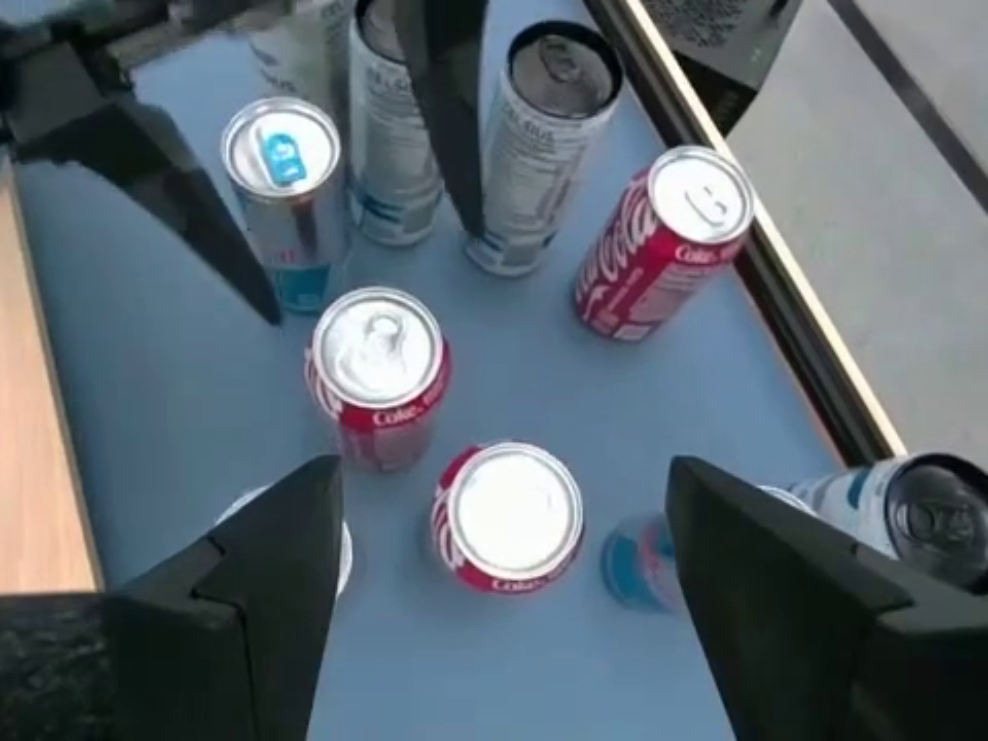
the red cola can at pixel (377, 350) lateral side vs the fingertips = left
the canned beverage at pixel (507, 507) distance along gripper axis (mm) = 135
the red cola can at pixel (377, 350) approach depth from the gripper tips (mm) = 171
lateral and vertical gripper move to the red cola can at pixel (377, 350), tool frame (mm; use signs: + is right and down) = [-43, 34]
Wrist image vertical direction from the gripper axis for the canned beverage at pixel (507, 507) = down
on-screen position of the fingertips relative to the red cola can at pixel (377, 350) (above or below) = below
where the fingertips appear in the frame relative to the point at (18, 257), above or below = below
